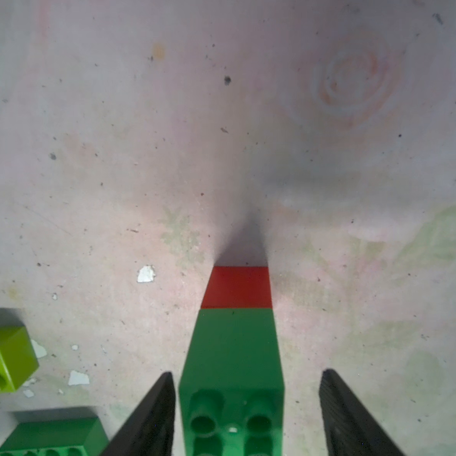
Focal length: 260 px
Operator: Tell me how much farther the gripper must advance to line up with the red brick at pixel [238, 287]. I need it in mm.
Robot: About 40 mm, forward only.
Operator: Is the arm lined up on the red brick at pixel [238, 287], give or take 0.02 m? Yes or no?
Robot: yes
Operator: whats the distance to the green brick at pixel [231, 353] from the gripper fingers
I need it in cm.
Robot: roughly 1.6 cm
